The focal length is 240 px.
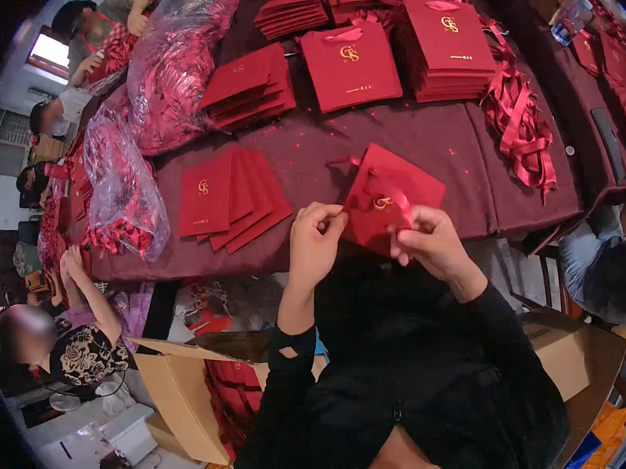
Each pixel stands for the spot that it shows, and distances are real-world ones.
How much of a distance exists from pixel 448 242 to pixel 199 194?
0.424 metres

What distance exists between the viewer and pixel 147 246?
1.457 feet

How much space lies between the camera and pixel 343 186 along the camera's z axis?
374 millimetres

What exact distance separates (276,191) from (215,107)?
0.206 meters

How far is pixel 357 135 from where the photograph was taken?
36.8 cm

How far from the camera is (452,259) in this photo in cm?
24.5

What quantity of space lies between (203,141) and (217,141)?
0.145 feet

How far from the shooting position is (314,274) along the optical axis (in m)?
0.294

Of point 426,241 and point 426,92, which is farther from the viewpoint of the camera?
point 426,92

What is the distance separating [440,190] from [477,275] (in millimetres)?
144

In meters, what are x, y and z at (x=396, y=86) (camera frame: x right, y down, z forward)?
(0.134, -0.247, 0.327)

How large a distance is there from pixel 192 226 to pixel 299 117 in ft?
0.934

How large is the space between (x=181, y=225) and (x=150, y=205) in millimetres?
82

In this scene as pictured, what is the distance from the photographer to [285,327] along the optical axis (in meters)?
0.326

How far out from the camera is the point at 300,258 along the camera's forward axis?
29.0 cm

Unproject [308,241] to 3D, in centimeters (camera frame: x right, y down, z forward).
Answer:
(-0.5, 0.8, 29.1)

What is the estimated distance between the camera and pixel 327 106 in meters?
0.357

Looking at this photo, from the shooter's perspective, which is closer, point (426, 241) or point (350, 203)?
point (426, 241)

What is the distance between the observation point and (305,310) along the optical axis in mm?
323

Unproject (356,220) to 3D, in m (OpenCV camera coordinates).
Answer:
(0.060, -0.019, 0.327)
